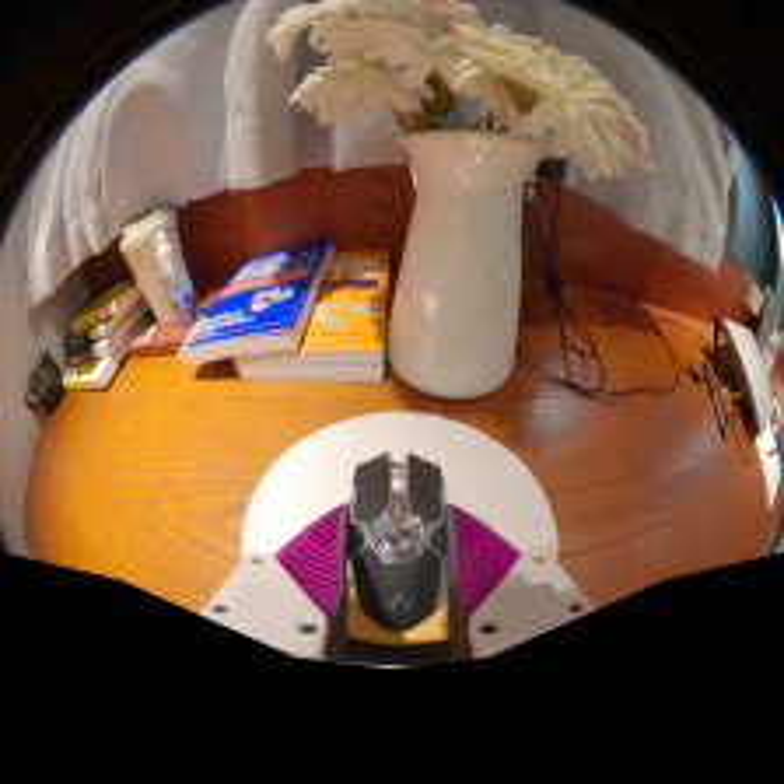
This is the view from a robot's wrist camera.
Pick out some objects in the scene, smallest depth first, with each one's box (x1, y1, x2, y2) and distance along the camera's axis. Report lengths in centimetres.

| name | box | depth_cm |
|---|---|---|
| white ceramic vase | [388, 130, 546, 399] | 22.9 |
| orange book | [234, 248, 388, 382] | 27.7 |
| blue book | [178, 238, 332, 364] | 28.3 |

